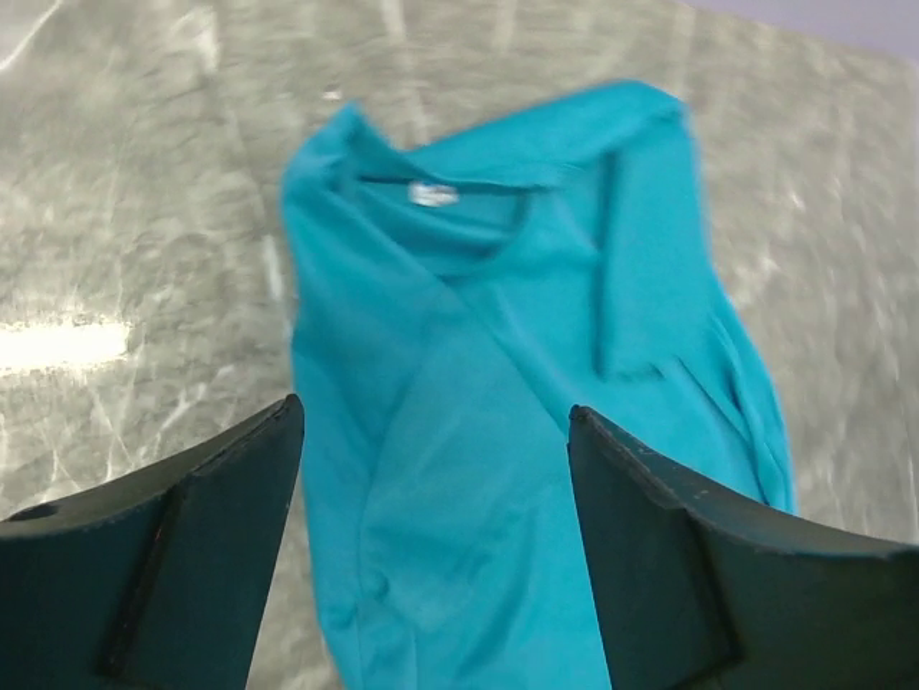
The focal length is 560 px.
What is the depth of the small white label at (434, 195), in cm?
33.4
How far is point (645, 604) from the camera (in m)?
0.090
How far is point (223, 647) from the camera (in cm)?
10.1
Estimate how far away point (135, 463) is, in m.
0.251
